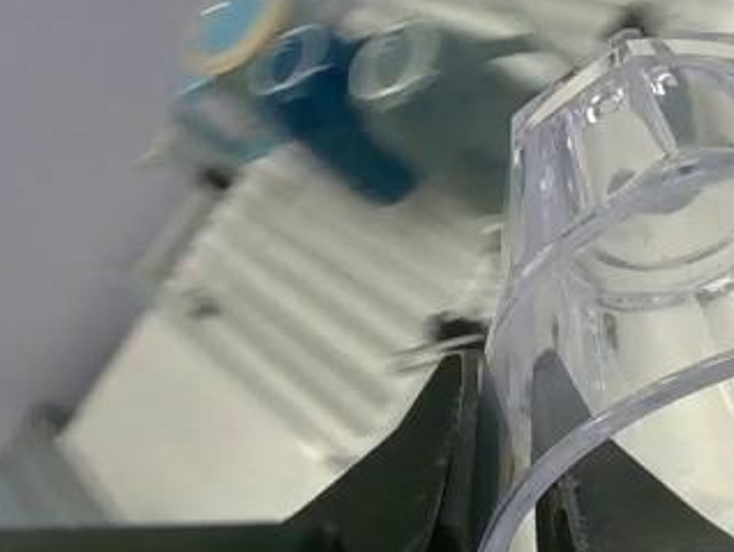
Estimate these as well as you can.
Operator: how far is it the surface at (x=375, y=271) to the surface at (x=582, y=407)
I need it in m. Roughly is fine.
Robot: 0.54 metres
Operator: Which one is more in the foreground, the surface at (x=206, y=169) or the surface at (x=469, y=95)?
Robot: the surface at (x=469, y=95)
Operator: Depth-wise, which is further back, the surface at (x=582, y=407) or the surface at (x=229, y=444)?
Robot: the surface at (x=229, y=444)
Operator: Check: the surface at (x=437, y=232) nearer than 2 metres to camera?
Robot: yes
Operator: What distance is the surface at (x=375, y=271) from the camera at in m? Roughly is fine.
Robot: 0.65 metres
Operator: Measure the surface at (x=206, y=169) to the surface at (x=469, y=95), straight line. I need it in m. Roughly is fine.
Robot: 0.30 metres
